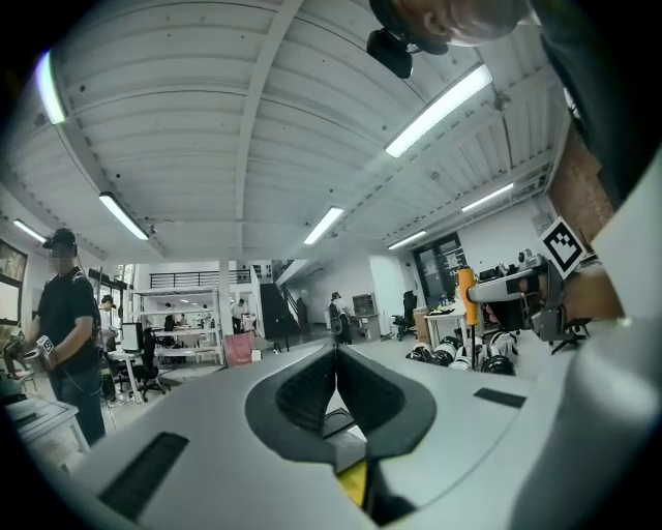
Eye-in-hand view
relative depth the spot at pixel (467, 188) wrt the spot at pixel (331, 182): 0.45 m
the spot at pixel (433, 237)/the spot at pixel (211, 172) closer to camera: the spot at pixel (211, 172)
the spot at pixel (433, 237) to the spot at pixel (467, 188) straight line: 2.45 m
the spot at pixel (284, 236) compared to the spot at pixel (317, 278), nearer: the spot at pixel (284, 236)
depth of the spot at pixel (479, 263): 4.13 m
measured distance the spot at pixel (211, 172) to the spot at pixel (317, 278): 5.19 m
